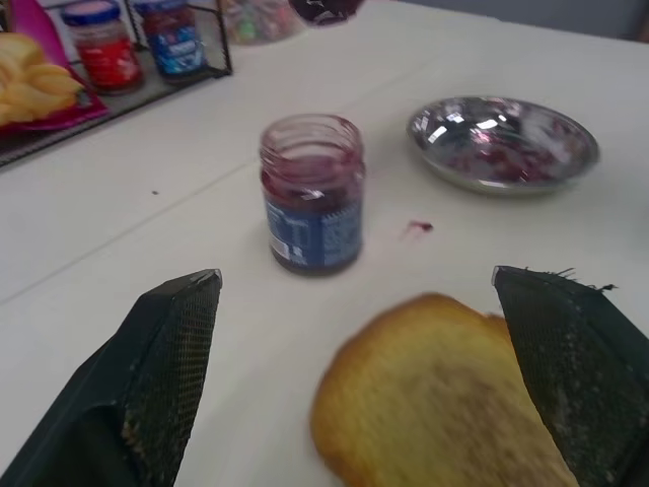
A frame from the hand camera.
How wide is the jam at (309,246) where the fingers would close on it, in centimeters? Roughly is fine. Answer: 5 cm
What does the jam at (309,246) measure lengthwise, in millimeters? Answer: 90 mm
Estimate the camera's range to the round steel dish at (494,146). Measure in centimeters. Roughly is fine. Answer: 34 cm
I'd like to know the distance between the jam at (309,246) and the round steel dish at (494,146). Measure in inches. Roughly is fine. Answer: 8 in
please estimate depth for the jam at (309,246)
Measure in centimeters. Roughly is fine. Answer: 22 cm
